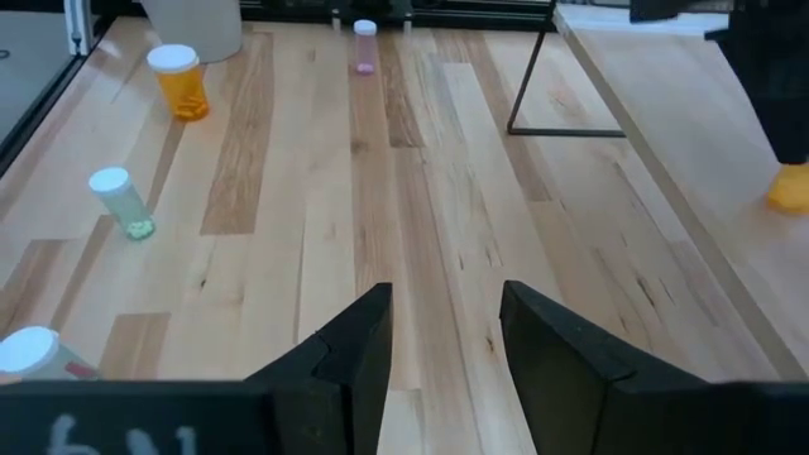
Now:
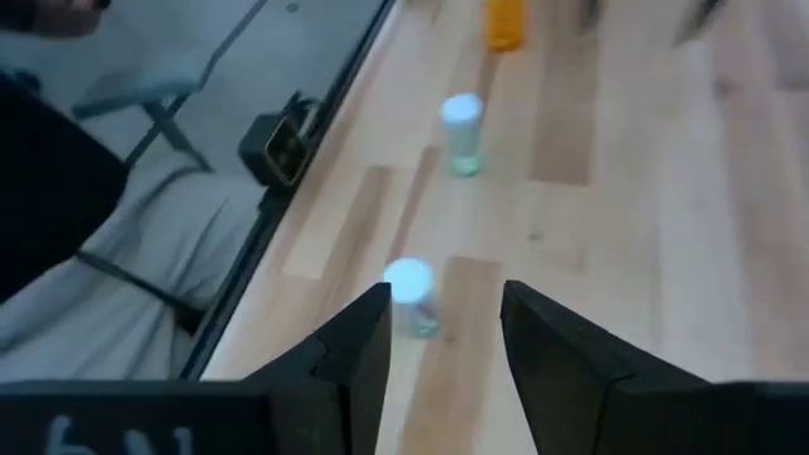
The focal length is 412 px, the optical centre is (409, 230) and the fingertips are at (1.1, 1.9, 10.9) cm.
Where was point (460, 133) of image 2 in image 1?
[113, 201]
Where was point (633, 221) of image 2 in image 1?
[285, 259]
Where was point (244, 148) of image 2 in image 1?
out of view
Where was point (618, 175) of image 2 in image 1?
[277, 221]
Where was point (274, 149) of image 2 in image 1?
out of view
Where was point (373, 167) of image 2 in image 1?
[38, 240]
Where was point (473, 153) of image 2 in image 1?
[147, 217]
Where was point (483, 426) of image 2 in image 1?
out of view
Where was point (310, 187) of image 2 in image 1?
out of view
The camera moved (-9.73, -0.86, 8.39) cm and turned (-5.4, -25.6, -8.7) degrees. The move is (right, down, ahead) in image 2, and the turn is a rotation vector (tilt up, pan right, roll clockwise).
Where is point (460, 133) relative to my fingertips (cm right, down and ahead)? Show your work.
Match in image 1: (113, 201)
Lens distortion: small
With the camera's turn undone = (113, 201) rotated by (5.4, 25.6, 8.7) degrees = (342, 145)
Disparity in x = 342 - 460 = -118 px
Pixels from centre = 342 - 409 = -67 px
Depth = (focal length * move right - pixels from centre * move ahead) / disparity = (412 * (-9.73) - (-67) * 8.39) / (-118) = (-4008.76 - (-562.13)) / (-118) = -3446.63 / (-118) = 29.2 cm
Right of the camera = (x - centre x) * depth / focal length = (460 - 409) * 29.2 / 412 = 3.6 cm
Down from the camera = (y - centre y) * depth / focal length = (133 - 230) * 29.2 / 412 = -6.9 cm
Offset = (right, down, depth) - fingertips = (3.6, -6.9, 29.2) - (1.1, 1.9, 10.9) = (2.5, -8.8, 18.3) cm
Between the fingers? no
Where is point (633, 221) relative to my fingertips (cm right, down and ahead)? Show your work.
Match in image 1: (285, 259)
Lens distortion: small
With the camera's turn undone = (285, 259) rotated by (5.4, 25.6, 8.7) degrees = (473, 215)
Disparity in x = 473 - 633 = -160 px
Pixels from centre = 473 - 409 = 64 px
Depth = (focal length * move right - pixels from centre * move ahead) / disparity = (412 * (-9.73) - 64 * 8.39) / (-160) = (-4008.76 - 536.96) / (-160) = -4545.72 / (-160) = 28.4 cm
Right of the camera ≈ 15.6 cm
Down from the camera ≈ -0.6 cm
Offset = (right, down, depth) - fingertips = (15.6, -0.6, 28.4) - (1.1, 1.9, 10.9) = (14.5, -2.5, 17.5) cm
Between the fingers? no
